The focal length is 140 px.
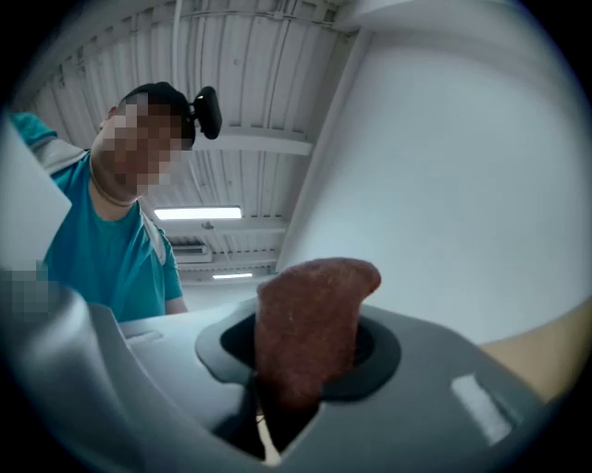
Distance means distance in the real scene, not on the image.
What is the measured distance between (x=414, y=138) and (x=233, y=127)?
5.254 feet

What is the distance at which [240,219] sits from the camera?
8.228ft

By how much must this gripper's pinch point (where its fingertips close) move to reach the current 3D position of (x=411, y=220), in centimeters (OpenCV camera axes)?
(59.4, -11.9, 50.6)

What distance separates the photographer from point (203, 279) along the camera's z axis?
4.032 metres

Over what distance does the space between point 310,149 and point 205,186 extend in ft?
5.062

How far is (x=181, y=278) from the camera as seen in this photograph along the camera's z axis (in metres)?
3.780

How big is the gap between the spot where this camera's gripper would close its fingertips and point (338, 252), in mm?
1263

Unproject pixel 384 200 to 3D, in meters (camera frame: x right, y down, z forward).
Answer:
(0.525, -0.202, 0.767)

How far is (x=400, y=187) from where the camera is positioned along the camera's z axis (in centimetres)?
64.6

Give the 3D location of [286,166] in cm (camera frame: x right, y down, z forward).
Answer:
(-17.1, -91.8, 182.2)

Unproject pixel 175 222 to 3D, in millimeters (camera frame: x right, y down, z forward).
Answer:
(-2360, -206, 2162)

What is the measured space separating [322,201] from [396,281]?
1.077 meters

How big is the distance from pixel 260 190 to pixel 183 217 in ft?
3.792

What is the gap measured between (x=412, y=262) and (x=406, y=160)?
1.791ft

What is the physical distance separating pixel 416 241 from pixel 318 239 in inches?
45.02

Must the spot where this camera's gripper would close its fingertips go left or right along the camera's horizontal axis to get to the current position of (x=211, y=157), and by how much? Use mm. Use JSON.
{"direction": "left", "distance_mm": 1072}

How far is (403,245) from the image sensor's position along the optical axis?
663 mm

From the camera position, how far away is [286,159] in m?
1.723

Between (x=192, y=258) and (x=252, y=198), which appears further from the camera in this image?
(x=192, y=258)

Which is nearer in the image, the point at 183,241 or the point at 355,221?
the point at 355,221

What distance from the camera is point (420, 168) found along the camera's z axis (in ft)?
1.704

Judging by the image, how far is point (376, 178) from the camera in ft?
2.633

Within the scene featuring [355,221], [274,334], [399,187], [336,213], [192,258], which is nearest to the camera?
[274,334]

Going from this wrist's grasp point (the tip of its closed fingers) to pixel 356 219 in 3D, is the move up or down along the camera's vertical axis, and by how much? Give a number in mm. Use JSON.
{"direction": "up", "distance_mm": 157}

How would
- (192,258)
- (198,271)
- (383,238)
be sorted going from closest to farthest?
(383,238) < (192,258) < (198,271)

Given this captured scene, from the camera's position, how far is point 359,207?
3.243ft

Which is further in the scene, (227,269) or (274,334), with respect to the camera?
(227,269)
